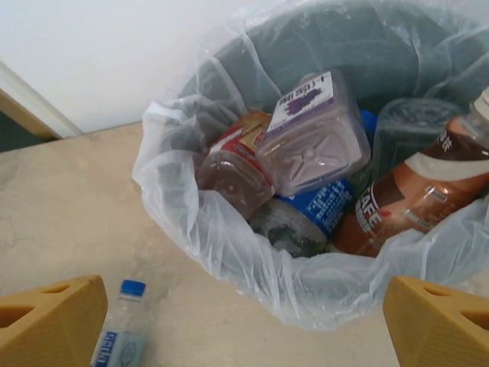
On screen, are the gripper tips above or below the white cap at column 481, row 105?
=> Below
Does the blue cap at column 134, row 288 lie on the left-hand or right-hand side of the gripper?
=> Left
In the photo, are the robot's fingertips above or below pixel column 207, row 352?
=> Above
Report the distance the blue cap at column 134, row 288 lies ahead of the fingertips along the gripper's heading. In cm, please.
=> About 27.0 cm
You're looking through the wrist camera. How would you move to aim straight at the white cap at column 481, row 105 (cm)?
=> Right: 11.3 cm / up: 4.1 cm
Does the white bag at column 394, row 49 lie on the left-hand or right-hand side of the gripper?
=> Right
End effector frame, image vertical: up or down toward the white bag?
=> Up
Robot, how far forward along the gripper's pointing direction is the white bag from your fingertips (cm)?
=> About 20.2 cm
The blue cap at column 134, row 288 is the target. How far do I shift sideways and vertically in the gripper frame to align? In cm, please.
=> Left: 17.1 cm / down: 28.5 cm
